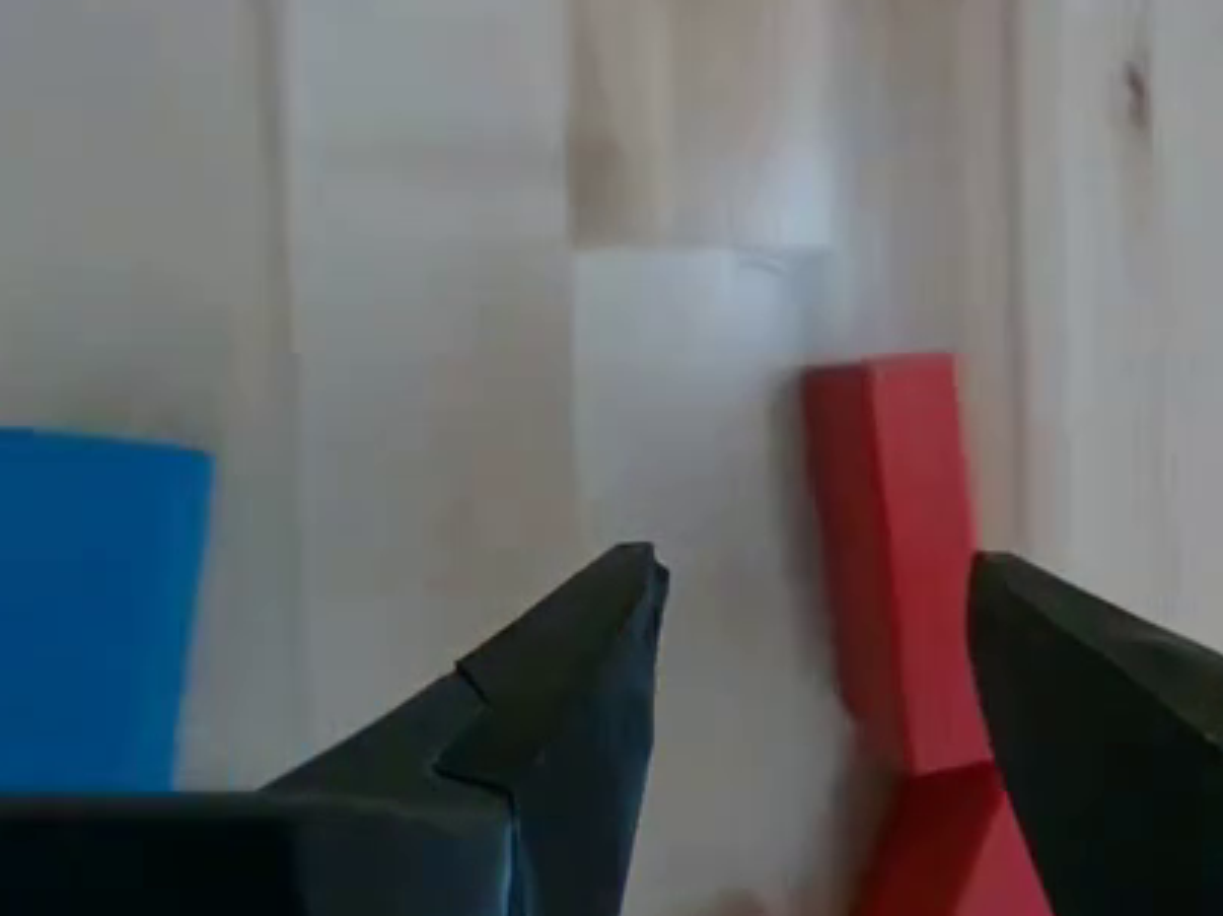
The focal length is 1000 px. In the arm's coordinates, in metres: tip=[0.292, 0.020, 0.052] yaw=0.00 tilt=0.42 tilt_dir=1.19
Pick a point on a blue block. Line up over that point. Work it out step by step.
Blue block: pixel (62, 607)
Spot straight below the gripper: (733, 544)
Error right in the picture: about -0.097 m
Error up in the picture: about -0.007 m
Picture right, in the arm's axes = (cos(yaw), sin(yaw)) = (cos(0.00), sin(0.00)) = (1.000, 0.000)
Picture up, in the arm's axes = (-sin(yaw), cos(yaw)) = (0.000, 1.000)
Move = error right * picture right + error up * picture up = -0.097 * (1.000, 0.000) + (-0.007) * (0.000, 1.000) = (-0.097, -0.007) m
New position = tip + move = (0.292, 0.020) + (-0.097, -0.007) = (0.195, 0.013) m
Length of the move = sqrt((-0.097)^2 + (-0.007)^2) = 0.097 m
Lined up to begin with (within 0.02 m)? 0.097 >= 0.02, so no
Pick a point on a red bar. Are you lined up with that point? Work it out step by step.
Red bar: pixel (889, 552)
Spot straight below the gripper: (733, 544)
Error right in the picture: about 0.018 m
Error up in the picture: about 0.001 m
Picture right, in the arm's axes = (cos(yaw), sin(yaw)) = (cos(0.00), sin(0.00)) = (1.000, 0.000)
Picture up, in the arm's axes = (-sin(yaw), cos(yaw)) = (0.000, 1.000)
Move = error right * picture right + error up * picture up = 0.018 * (1.000, 0.000) + 0.001 * (0.000, 1.000) = (0.018, 0.001) m
New position = tip + move = (0.292, 0.020) + (0.018, 0.001) = (0.310, 0.021) m
Length of the move = sqrt(0.018^2 + 0.001^2) = 0.018 m
Lined up (within 0.02 m)? 0.018 < 0.02, so yes
